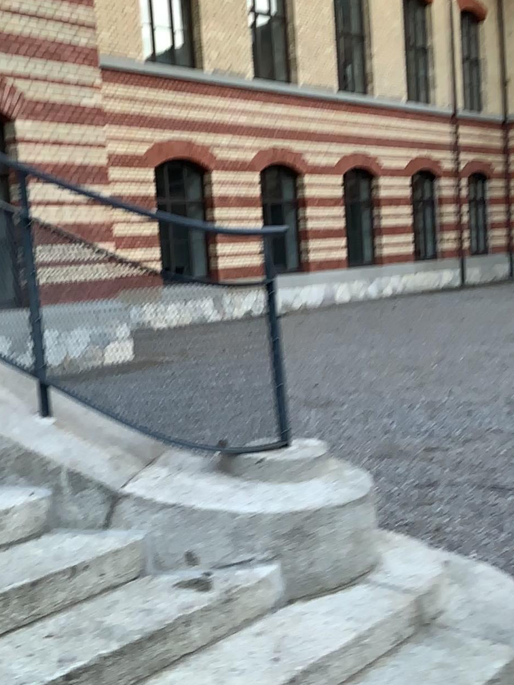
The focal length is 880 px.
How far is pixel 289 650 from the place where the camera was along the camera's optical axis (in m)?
2.71

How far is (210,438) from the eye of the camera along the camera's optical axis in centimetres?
340

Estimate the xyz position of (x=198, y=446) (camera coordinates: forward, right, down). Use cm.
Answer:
(344, -23, 40)

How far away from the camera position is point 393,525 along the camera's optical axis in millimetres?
4615

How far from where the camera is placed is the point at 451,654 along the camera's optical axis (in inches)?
116

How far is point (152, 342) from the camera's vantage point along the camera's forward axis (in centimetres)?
338

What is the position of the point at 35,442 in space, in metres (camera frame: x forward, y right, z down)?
(3.20, -0.81, 0.37)

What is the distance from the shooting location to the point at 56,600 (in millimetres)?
2719

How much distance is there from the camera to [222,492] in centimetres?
315

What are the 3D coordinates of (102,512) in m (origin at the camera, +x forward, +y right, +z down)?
(3.09, -0.54, 0.60)

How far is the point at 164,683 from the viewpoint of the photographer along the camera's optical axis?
2510 mm

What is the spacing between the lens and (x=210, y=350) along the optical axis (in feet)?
11.1
